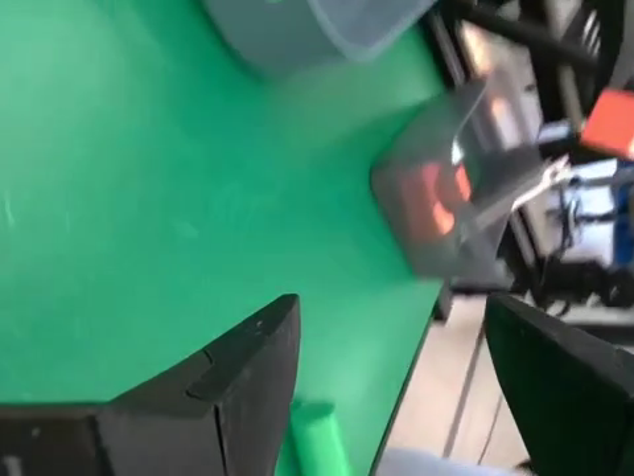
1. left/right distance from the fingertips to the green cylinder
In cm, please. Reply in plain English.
Measured left/right from the fingertips, the green cylinder sits 3.1 cm to the left.
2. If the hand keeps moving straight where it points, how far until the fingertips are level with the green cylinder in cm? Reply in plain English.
Moving straight along its axis, the tool tip reaches the level of the green cylinder after 9.9 cm.
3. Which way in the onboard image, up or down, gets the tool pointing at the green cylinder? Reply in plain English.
To point right at the green cylinder, the image-frame shift for the gripper is down.
